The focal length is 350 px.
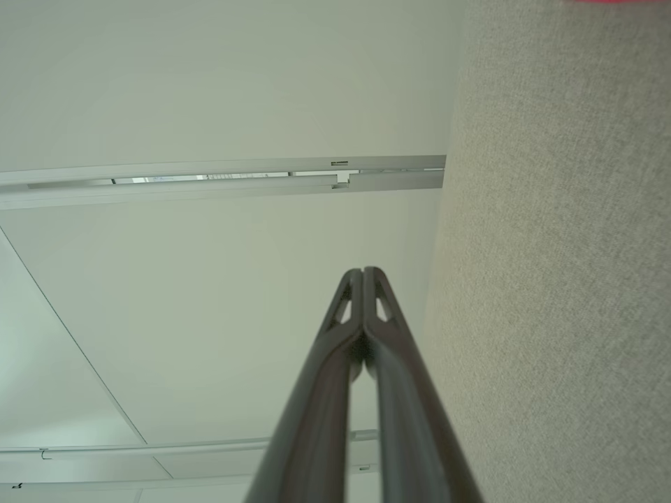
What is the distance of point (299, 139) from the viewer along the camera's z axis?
0.694m

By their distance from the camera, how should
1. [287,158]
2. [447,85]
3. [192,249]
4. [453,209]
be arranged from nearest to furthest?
[453,209], [447,85], [287,158], [192,249]

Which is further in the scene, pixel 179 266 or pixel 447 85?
pixel 179 266

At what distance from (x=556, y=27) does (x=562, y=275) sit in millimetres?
135

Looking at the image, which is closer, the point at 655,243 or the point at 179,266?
the point at 655,243

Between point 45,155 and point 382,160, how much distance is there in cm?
68.6

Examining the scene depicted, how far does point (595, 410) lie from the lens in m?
0.163

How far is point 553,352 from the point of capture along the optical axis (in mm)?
192

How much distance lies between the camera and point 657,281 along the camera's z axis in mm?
127

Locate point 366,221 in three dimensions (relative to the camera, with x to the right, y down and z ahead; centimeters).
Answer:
(7.3, -6.8, 78.8)

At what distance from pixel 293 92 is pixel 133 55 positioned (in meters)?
0.283

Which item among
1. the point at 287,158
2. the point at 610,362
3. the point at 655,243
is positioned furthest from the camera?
the point at 287,158

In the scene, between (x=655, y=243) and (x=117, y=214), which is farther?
(x=117, y=214)

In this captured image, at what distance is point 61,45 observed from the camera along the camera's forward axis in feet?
1.968

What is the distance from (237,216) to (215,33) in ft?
1.148

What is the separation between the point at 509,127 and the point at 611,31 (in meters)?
0.093

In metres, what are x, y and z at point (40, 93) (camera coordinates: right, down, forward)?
(-0.545, -0.292, 0.645)

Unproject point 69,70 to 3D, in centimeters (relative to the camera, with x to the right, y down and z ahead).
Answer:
(-47.5, -32.3, 62.3)

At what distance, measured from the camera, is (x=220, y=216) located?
2.563 feet

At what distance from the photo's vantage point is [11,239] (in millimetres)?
808

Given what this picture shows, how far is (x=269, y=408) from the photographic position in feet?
3.908

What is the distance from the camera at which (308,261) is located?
0.850 meters

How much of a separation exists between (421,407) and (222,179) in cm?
74.4
